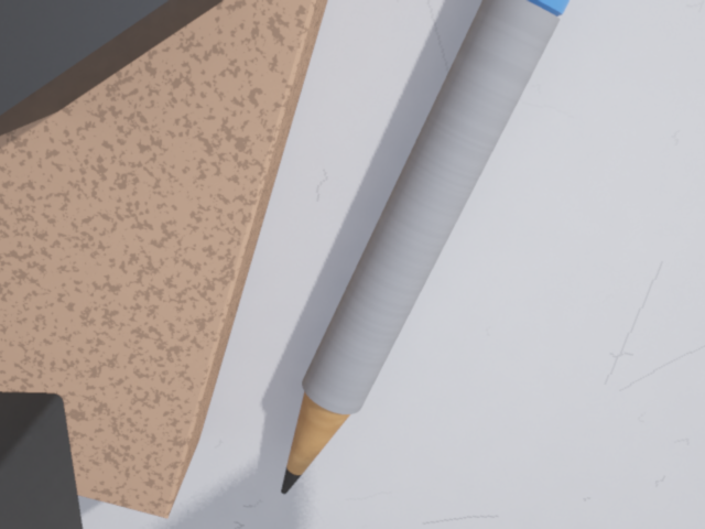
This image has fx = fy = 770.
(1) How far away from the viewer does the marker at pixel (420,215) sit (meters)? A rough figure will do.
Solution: 0.17 meters
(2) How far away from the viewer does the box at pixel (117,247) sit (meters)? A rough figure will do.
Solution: 0.15 meters
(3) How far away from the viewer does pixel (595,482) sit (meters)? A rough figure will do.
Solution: 0.21 meters
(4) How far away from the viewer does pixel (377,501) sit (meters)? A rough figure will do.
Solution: 0.21 meters
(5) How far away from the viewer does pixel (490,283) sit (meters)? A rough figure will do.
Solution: 0.19 meters
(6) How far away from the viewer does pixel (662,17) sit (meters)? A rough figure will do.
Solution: 0.17 meters
